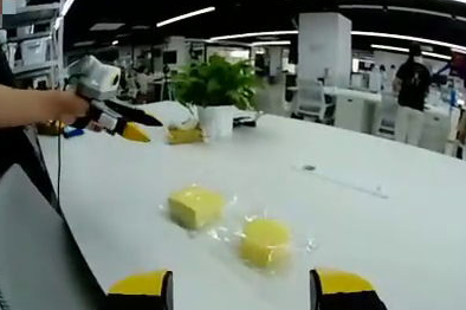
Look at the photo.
Q: A vertical partition drawn in the image halfway between the square yellow silicone block at (195, 207) and the round yellow silicone block at (266, 243) splits the picture in two. Which part holds the square yellow silicone block at (195, 207): right or left?
A: left
Q: Would the potted plant lead if the round yellow silicone block at (266, 243) and the potted plant got reeled in toward the camera together?
A: no
Q: Sweeping upward from the bottom border of the picture, would the square yellow silicone block at (195, 207) be reached after the potted plant?
A: no
Q: In image pixel coordinates, with x growing rightward, does the square yellow silicone block at (195, 207) have a smaller x value than the round yellow silicone block at (266, 243)?
A: yes
